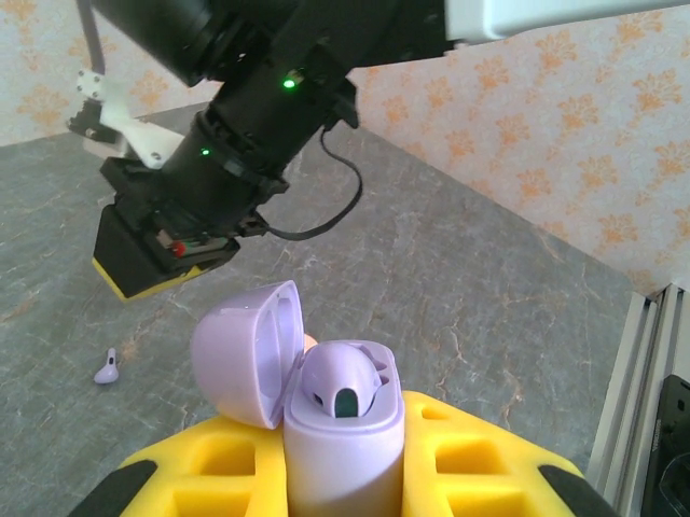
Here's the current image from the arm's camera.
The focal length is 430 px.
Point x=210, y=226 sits 9.8 in from the camera.
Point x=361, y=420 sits 2.5 in from the camera.
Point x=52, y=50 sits 19.7 in from the camera.
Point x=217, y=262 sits 11.2 in from the camera.
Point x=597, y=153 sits 24.4 in from the camera.
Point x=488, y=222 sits 25.1 in from the camera.
